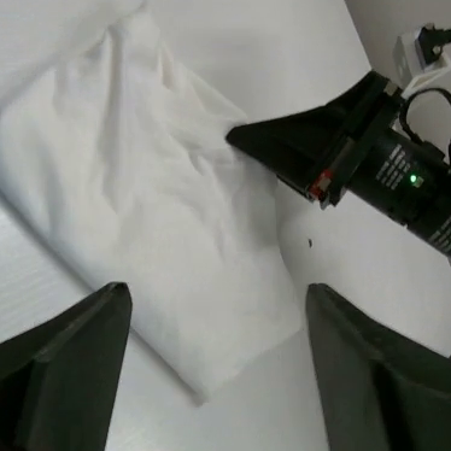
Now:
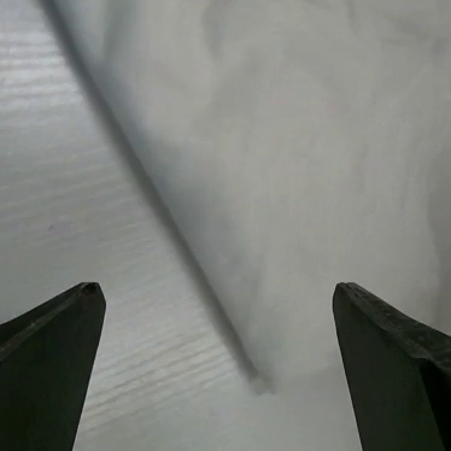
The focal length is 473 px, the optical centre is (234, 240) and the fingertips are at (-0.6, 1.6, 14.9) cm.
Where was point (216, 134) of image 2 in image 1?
[128, 254]
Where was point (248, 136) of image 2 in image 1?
[148, 249]
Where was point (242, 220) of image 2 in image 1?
[157, 298]
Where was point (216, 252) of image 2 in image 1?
[146, 323]
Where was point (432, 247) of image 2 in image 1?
[290, 284]
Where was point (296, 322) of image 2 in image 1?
[207, 353]
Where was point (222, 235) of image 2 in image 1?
[147, 311]
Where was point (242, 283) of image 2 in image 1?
[168, 338]
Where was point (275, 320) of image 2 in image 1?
[194, 354]
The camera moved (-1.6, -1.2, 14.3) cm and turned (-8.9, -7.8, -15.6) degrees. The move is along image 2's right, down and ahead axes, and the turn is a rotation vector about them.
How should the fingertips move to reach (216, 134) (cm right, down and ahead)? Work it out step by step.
In image 1: (128, 254)
Lens distortion: small
Without the rotation = (128, 254) rotated by (8.9, 7.8, 15.6) degrees = (203, 161)
Disparity in y = 161 − 134 = 27 px
Pixels from centre = 161 − 240 = -79 px
Depth = (focal length × move down − pixels from centre × move ahead) ÷ disparity = (473 × (-1.2) − (-79) × 14.3) ÷ 27 = (-567.6 − (-1129.7)) ÷ 27 = 562.1 ÷ 27 = 20.8 cm
Right of the camera = (x − centre x) × depth ÷ focal length = (216 − 234) × 20.8 ÷ 473 = -0.8 cm
Down from the camera = (y − centre y) × depth ÷ focal length = (134 − 240) × 20.8 ÷ 473 = -4.7 cm
Offset = (right, down, depth) − fingertips = (-0.8, -4.7, 20.8) − (-0.6, 1.6, 14.9) = (-0.2, -6.3, 5.9) cm
Between the fingers? no
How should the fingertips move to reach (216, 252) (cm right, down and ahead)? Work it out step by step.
In image 1: (146, 323)
Lens distortion: small
Without the rotation = (146, 323) rotated by (8.9, 7.8, 15.6) degrees = (203, 231)
Disparity in y = 231 − 252 = -21 px
Pixels from centre = 231 − 240 = -9 px
Depth = (focal length × move down − pixels from centre × move ahead) ÷ disparity = (473 × (-1.2) − (-9) × 14.3) ÷ (-21) = (-567.6 − (-128.7)) ÷ (-21) = -438.9 ÷ (-21) = 20.9 cm
Right of the camera = (x − centre x) × depth ÷ focal length = (216 − 234) × 20.9 ÷ 473 = -0.8 cm
Down from the camera = (y − centre y) × depth ÷ focal length = (252 − 240) × 20.9 ÷ 473 = 0.5 cm
Offset = (right, down, depth) − fingertips = (-0.8, 0.5, 20.9) − (-0.6, 1.6, 14.9) = (-0.2, -1.1, 6.0) cm
Between the fingers? no
